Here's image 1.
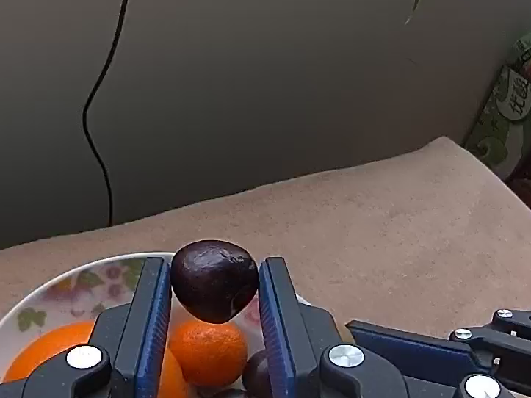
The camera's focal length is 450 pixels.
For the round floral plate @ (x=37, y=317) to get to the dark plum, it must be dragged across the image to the right.
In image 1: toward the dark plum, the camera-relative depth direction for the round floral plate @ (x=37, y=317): closer
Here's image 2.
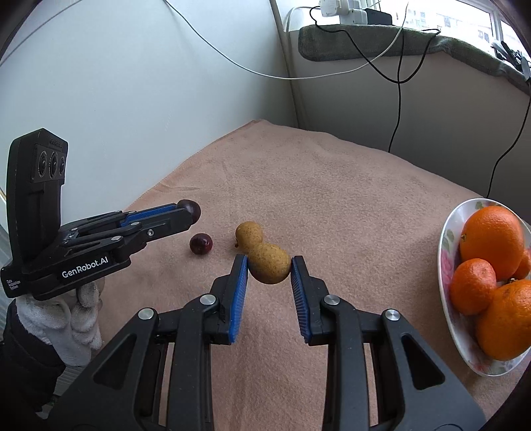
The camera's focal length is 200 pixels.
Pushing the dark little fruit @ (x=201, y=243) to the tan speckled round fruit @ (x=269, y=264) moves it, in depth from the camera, closer
